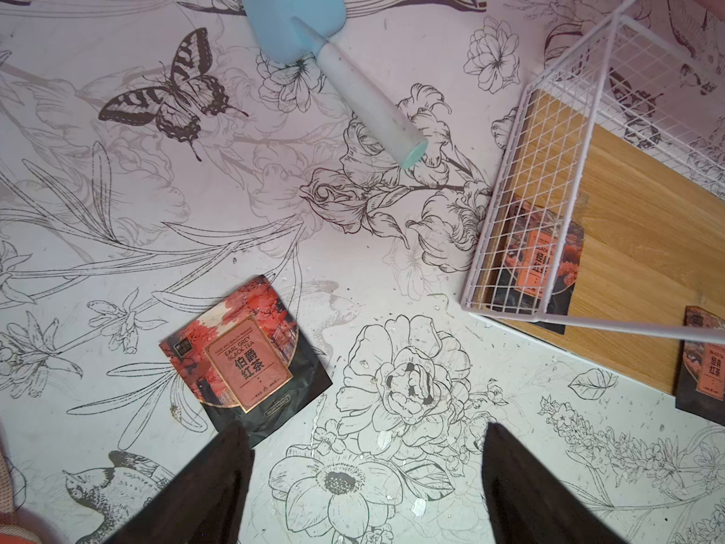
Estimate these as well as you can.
The distance from the camera to the light blue trowel at [292, 25] is twenty-three centimetres.
To aim the arm at the light blue trowel at [292, 25], jog it six centimetres to the left and fourteen centimetres up.
